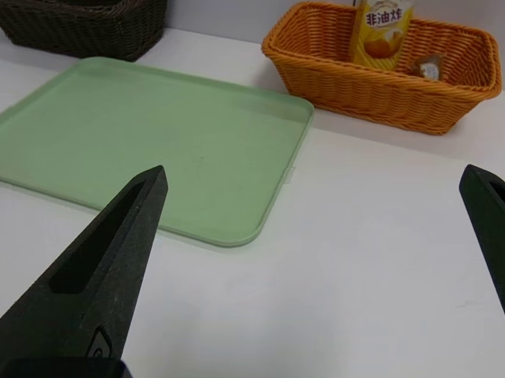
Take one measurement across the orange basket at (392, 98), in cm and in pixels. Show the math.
Actual span ≈ 28.3 cm
Opposite edges: (262, 47), (500, 89)
Span in the image = √((500 - 262)² + (89 - 47)²) = 242 px
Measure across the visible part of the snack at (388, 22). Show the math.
Actual span ≈ 6.3 cm
Opposite edges: (356, 15), (407, 26)
Span in the image = √((407 - 356)² + (26 - 15)²) = 52 px
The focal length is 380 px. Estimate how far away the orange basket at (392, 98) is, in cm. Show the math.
Distance from the camera = focal length · actual span / span in the image = 380 · 28.3 / 242 = 44.4 cm
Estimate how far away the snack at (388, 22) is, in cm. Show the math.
Distance from the camera = focal length · actual span / span in the image = 380 · 6.3 / 52 = 46.0 cm
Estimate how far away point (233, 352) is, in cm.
30.3
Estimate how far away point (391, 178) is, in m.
0.446
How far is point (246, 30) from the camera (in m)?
0.673
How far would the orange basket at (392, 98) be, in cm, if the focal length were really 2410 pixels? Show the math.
Distance from the camera = focal length · actual span / span in the image = 2410 · 28.3 / 242 = 281.8 cm
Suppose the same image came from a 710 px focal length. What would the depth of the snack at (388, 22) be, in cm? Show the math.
Distance from the camera = focal length · actual span / span in the image = 710 · 6.3 / 52 = 86.0 cm
